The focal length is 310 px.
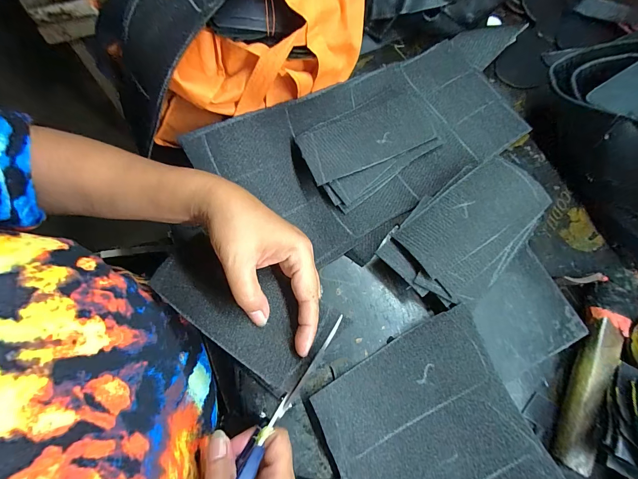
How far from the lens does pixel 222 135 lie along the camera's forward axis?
1.150ft

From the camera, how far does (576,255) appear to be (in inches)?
15.42

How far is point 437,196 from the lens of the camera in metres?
0.369

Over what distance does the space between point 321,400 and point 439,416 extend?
12.1 centimetres

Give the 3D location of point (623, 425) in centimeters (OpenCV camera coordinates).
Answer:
(27.2, 16.5, 27.6)

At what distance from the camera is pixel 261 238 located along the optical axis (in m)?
0.243

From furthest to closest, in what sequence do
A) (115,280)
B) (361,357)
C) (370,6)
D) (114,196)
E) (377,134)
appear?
(370,6)
(377,134)
(361,357)
(114,196)
(115,280)

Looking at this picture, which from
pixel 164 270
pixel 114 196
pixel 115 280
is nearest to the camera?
pixel 115 280

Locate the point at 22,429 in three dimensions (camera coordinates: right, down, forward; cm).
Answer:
(-14.6, 9.3, 15.3)

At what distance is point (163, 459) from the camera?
21.7 cm

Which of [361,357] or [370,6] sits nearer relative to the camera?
[361,357]

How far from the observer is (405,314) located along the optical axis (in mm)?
358

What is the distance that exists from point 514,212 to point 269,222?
28.7cm

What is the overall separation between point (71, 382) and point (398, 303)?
0.299m

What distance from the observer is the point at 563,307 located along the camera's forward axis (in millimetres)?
345

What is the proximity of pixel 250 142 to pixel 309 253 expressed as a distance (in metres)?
0.185

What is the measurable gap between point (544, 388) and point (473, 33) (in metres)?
0.507

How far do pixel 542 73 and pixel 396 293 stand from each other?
1.406 feet

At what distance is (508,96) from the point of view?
46.5cm

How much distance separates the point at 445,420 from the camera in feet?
1.030

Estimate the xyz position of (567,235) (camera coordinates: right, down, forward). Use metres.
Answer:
(0.320, -0.005, 0.400)

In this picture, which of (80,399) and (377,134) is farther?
(377,134)

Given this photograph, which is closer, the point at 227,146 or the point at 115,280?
the point at 115,280
